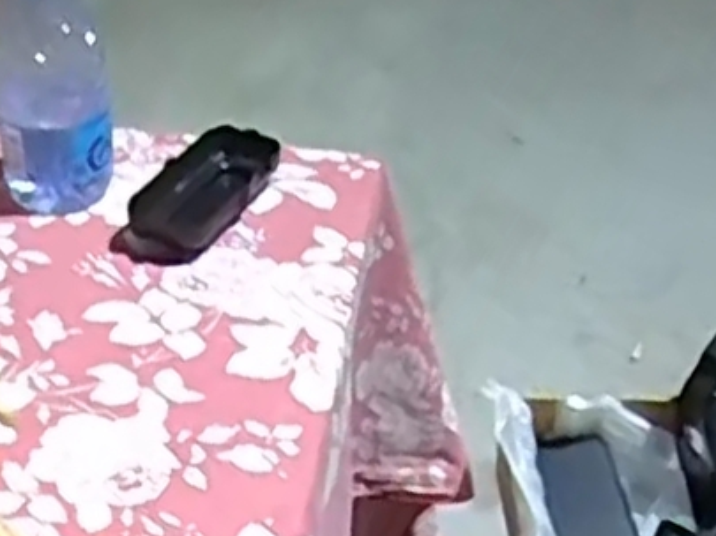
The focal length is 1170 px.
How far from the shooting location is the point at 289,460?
1.750ft

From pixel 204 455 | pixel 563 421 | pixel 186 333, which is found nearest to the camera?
pixel 204 455

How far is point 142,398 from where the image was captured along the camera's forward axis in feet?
1.83

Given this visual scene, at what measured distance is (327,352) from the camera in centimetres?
59.5

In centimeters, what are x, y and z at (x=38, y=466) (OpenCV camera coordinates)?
(-14.4, 8.9, 52.0)

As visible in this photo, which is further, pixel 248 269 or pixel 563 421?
pixel 563 421

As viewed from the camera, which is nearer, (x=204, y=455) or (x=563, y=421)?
(x=204, y=455)

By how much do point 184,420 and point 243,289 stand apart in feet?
0.32

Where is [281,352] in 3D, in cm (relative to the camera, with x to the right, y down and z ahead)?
(-3.9, 4.3, 59.1)

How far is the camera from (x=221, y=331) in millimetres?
602

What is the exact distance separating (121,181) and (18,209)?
67 millimetres

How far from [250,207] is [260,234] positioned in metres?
0.02

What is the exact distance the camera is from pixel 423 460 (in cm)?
85.5

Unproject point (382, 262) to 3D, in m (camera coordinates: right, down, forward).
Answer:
(0.016, -0.004, 0.778)

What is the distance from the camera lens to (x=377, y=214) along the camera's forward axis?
2.436 feet

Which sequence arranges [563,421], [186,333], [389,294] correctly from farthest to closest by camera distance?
[563,421], [389,294], [186,333]

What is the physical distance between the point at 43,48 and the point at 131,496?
0.27 meters

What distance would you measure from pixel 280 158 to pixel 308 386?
0.633ft

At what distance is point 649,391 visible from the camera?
189.0cm

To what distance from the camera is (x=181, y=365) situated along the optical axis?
58.1 centimetres

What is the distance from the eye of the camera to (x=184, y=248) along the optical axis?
0.64 m

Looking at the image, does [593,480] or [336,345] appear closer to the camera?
[336,345]

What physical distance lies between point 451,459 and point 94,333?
0.36m
